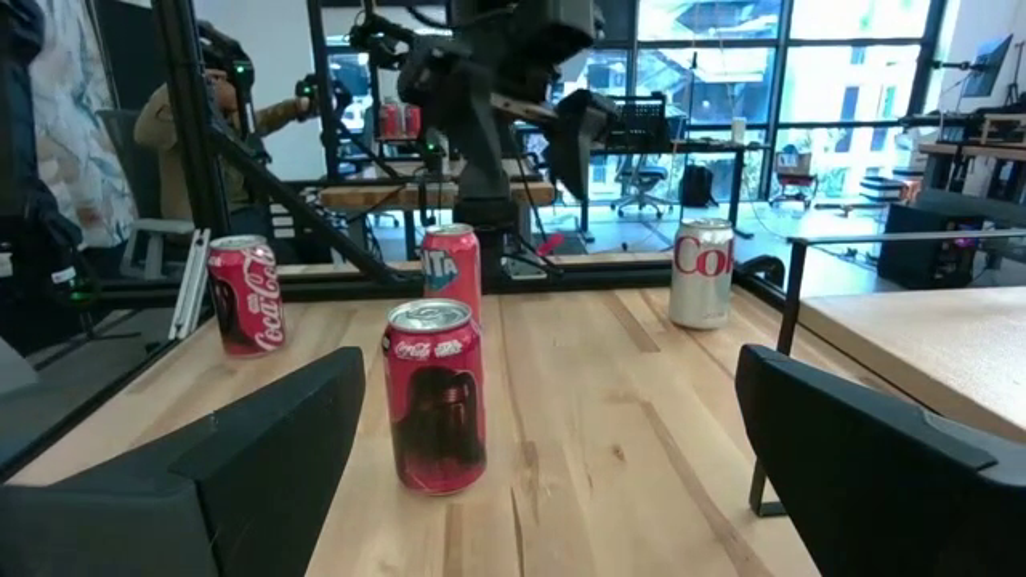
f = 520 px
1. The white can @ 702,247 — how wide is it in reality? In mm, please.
About 65mm
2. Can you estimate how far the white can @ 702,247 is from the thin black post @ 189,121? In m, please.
About 0.753m
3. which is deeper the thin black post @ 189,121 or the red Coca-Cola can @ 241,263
The thin black post
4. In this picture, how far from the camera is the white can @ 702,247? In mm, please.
About 594mm
